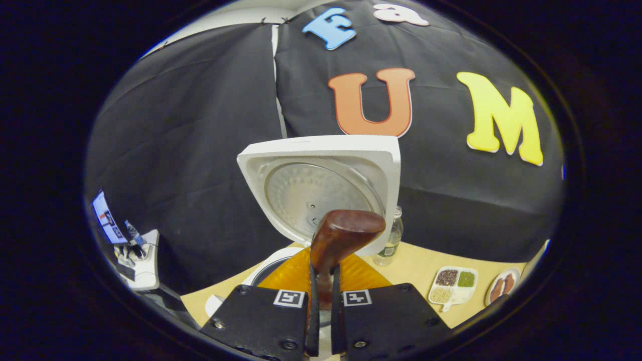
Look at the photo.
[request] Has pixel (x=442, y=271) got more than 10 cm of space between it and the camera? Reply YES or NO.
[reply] YES
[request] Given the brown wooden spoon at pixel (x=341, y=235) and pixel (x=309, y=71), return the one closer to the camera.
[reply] the brown wooden spoon at pixel (x=341, y=235)
